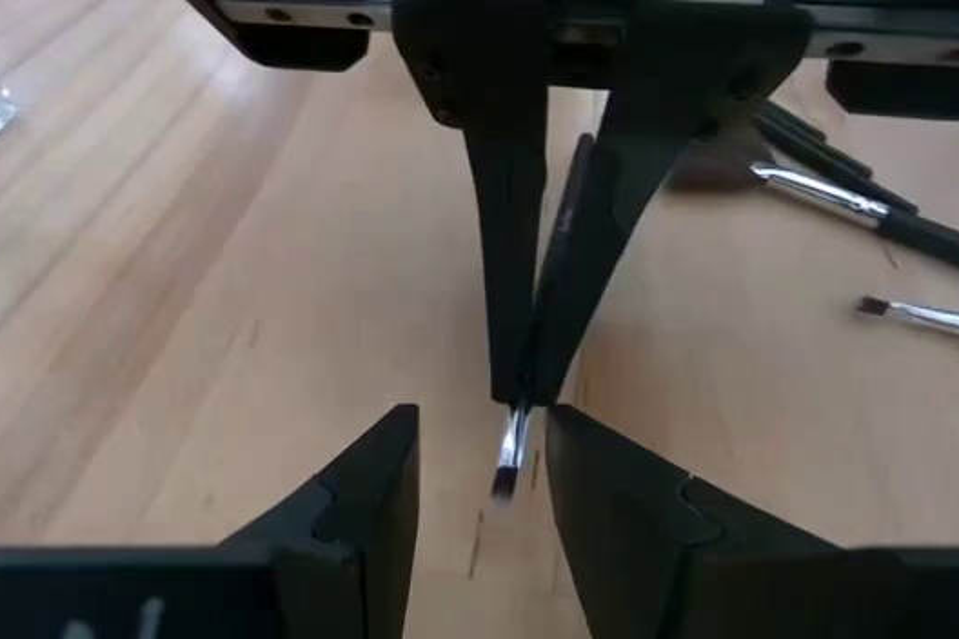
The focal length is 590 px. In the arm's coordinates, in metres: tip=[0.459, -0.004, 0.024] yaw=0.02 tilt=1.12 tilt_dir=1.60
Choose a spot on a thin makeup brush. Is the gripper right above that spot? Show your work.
Thin makeup brush: pixel (511, 445)
Where the gripper would land: (480, 501)
Error right in the picture ≈ 0.007 m
Error up in the picture ≈ 0.010 m
Picture right, in the arm's axes = (cos(yaw), sin(yaw)) = (cos(0.02), sin(0.02)) = (1.000, 0.020)
Picture up, in the arm's axes = (-sin(yaw), cos(yaw)) = (-0.020, 1.000)
Move = error right · picture right + error up · picture up = 0.007 · (1.000, 0.020) + 0.010 · (-0.020, 1.000) = (0.007, 0.010) m
Goal = tip + move = (0.459, -0.004) + (0.007, 0.010) = (0.466, 0.006) m
Distance to move = √(0.007² + 0.010²) = 0.012 m
Lined up (within 0.02 m)? 0.012 < 0.02, so yes
